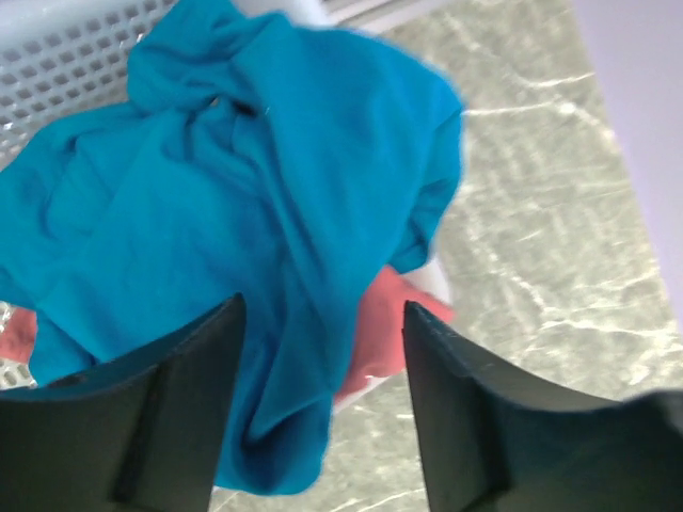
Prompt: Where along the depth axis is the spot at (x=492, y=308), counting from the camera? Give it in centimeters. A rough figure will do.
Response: 40 centimeters

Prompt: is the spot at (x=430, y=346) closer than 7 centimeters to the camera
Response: no

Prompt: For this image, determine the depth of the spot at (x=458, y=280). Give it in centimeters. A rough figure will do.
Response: 39 centimeters

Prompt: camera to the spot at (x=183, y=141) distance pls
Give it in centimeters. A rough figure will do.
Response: 24 centimeters

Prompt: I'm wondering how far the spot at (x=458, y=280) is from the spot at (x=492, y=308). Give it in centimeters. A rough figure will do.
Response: 5 centimeters

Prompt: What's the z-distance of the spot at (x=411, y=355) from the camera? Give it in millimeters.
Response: 134 millimeters

